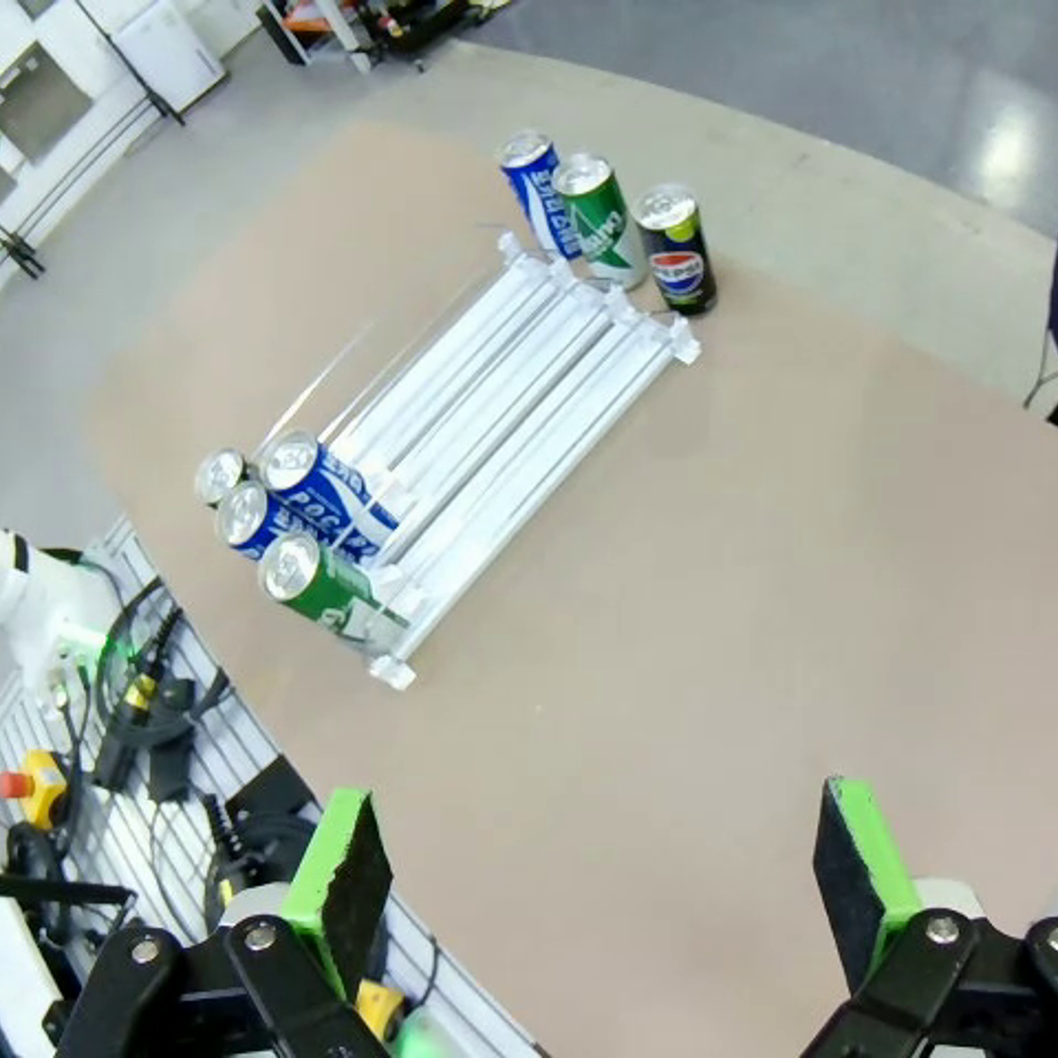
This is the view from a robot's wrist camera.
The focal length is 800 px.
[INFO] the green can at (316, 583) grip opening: 49 millimeters
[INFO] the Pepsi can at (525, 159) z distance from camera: 646 millimeters
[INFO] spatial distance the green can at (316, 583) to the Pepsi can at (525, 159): 406 millimeters
